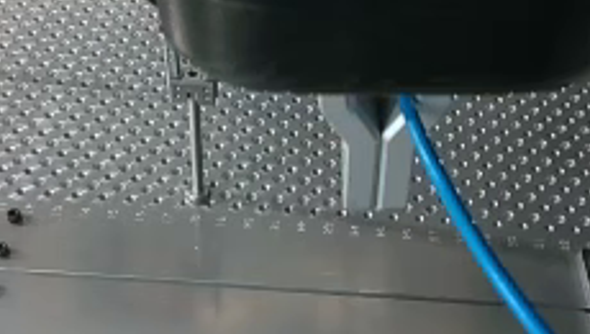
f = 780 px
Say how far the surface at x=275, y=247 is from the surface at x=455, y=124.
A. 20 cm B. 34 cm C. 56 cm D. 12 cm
A.
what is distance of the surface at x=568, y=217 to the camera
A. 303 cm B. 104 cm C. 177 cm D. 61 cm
D.
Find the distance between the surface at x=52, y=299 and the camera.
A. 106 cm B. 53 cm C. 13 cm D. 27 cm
B.
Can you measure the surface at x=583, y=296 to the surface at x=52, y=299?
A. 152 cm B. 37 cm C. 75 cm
B.
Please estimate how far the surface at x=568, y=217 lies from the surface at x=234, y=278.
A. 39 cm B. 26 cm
B.
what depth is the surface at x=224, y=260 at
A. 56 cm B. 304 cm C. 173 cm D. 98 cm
A.
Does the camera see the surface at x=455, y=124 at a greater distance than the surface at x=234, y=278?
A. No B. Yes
B.
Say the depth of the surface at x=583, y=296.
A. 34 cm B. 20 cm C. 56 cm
C.
